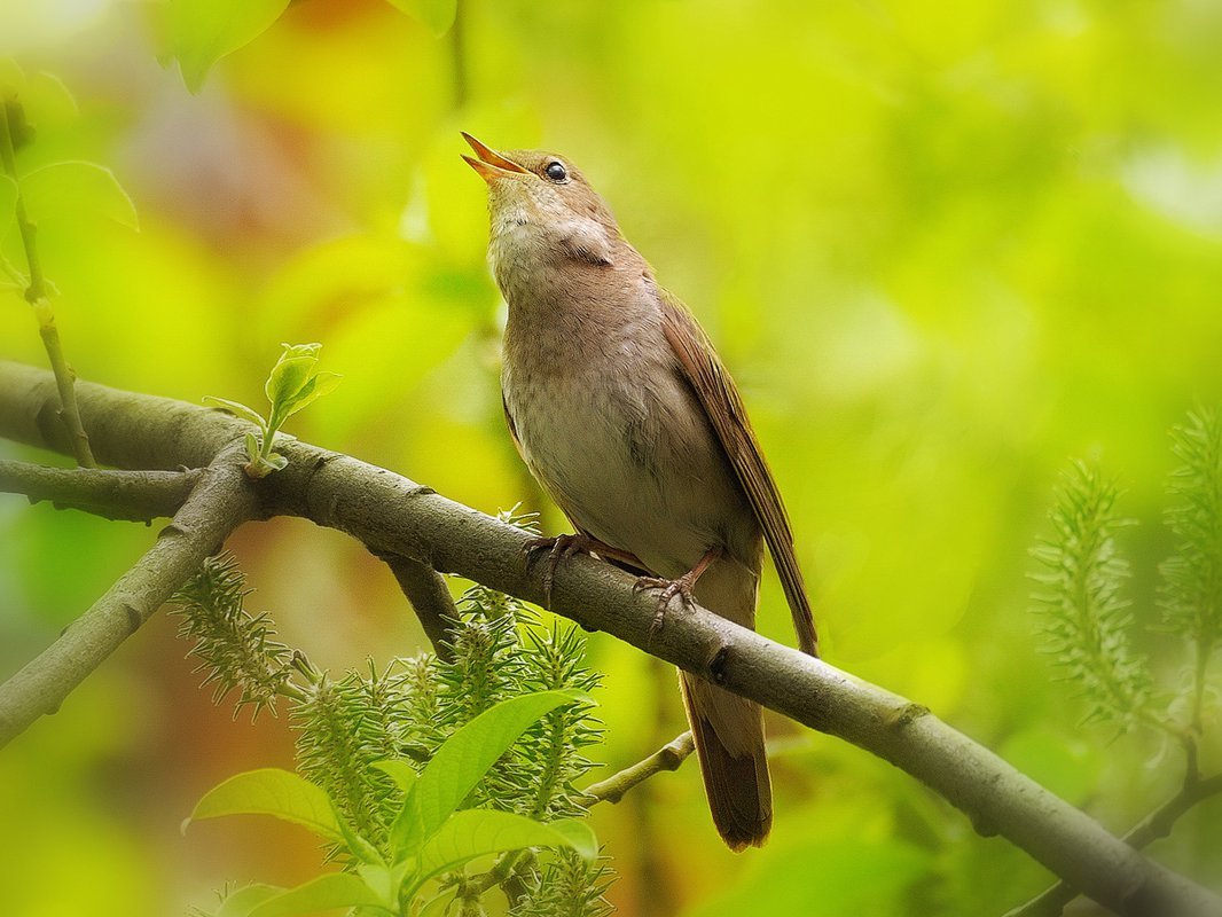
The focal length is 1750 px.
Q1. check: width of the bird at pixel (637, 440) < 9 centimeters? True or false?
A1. True

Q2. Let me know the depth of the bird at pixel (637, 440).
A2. Roughly 39.9 centimeters

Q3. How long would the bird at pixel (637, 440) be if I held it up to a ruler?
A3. Roughly 16.7 centimeters

